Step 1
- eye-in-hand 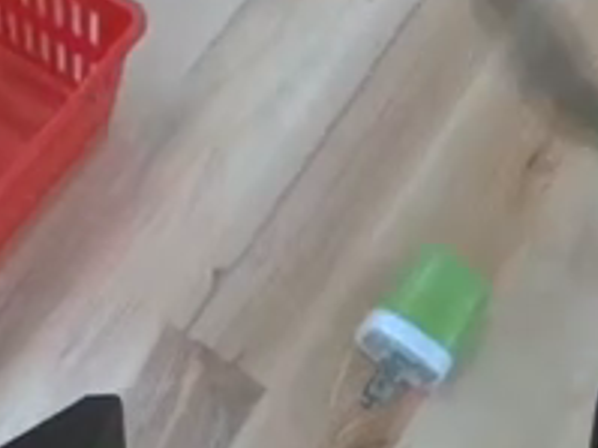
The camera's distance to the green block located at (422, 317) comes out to 297 mm.
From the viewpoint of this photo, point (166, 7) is 367 mm away.
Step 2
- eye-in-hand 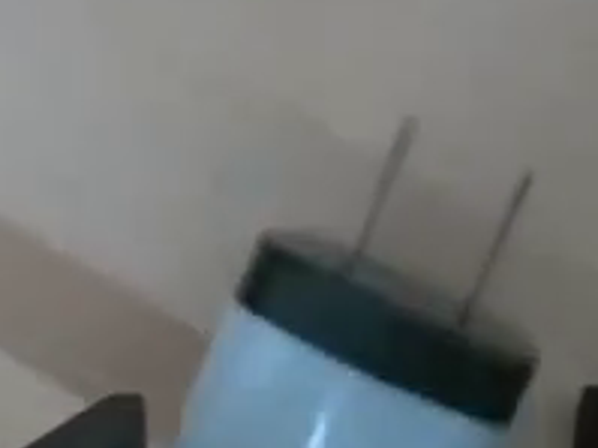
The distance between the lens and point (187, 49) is 123 mm.
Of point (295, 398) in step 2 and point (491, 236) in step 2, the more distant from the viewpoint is point (491, 236) in step 2.
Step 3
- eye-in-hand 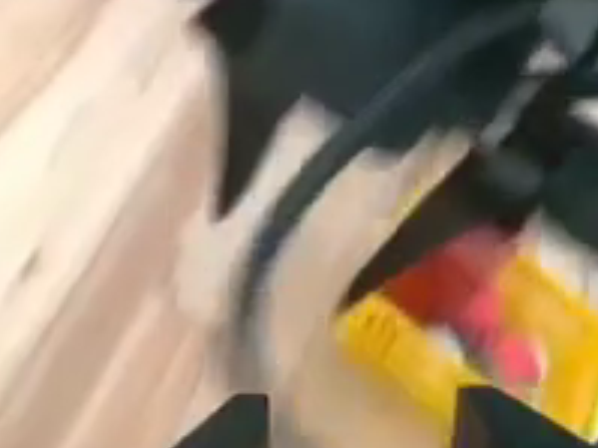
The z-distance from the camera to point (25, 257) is 491 mm.
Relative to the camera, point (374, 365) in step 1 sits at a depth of 321 mm.
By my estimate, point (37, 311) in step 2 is 126 mm from the camera.
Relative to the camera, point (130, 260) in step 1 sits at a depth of 329 mm.
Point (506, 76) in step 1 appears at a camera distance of 366 mm.
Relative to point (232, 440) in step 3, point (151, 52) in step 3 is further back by 545 mm.
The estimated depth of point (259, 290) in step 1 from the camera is 328 mm.
